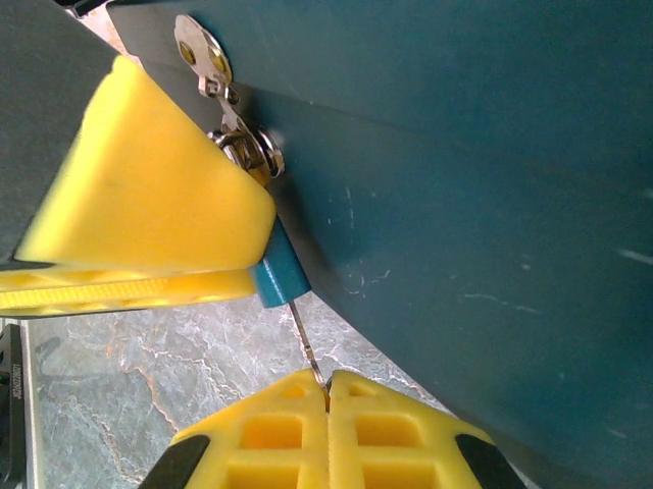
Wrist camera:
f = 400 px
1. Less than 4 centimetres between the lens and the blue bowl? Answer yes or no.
This image doesn't seem to have a blue bowl in it.
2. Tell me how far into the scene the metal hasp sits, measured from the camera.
Approx. 7.9 centimetres
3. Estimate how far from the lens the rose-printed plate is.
I can't tell, because I don't see any rose-printed plate.
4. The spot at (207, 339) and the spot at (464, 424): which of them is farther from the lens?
The spot at (207, 339)
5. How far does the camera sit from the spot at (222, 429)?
Approx. 6.7 centimetres
